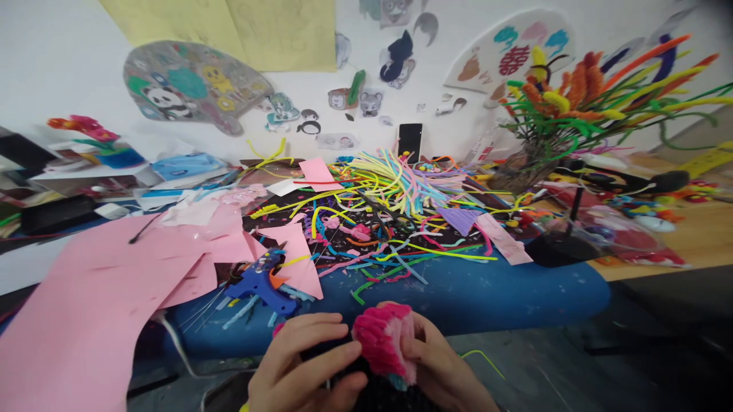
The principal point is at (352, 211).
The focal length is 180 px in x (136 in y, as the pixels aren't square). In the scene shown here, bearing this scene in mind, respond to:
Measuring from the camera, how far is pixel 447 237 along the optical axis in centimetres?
36.5

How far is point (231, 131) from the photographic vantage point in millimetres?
517

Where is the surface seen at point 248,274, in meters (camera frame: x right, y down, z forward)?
(-0.158, 0.128, 0.275)

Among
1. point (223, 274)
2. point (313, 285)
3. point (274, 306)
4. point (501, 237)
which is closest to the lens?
point (274, 306)

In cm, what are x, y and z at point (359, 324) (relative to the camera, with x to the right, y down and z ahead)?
(0.5, 12.6, 15.2)

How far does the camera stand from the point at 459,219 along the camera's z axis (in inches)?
14.84

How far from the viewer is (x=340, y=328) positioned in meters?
0.14

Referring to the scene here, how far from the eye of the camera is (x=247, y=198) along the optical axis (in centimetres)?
41.7

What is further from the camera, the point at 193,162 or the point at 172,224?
the point at 193,162

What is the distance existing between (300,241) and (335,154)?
442 mm

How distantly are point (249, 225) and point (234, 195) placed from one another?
0.11m

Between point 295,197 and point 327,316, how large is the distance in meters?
0.36

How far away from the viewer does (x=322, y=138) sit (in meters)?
0.57

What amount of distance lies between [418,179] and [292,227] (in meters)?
0.32

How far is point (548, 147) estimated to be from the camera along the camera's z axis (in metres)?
0.42

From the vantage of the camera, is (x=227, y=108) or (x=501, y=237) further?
(x=227, y=108)

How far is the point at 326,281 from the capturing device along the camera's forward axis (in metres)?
0.29

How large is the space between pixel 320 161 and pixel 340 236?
334 millimetres

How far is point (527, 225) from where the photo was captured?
1.301 ft

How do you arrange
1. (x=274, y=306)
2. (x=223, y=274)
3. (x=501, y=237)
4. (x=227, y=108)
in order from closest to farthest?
(x=274, y=306) < (x=223, y=274) < (x=501, y=237) < (x=227, y=108)

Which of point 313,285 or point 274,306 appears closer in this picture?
point 274,306

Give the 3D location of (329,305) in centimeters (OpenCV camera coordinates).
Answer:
(-3.4, 18.2, 26.2)

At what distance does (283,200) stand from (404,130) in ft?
1.53
